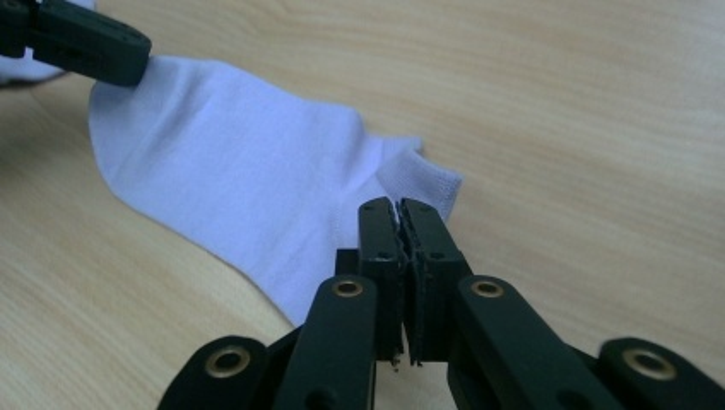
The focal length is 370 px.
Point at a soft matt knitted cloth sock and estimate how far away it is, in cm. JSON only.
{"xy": [250, 164], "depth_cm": 16.5}
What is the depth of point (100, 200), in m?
0.165
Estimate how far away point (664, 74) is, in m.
0.178
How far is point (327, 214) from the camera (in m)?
0.138
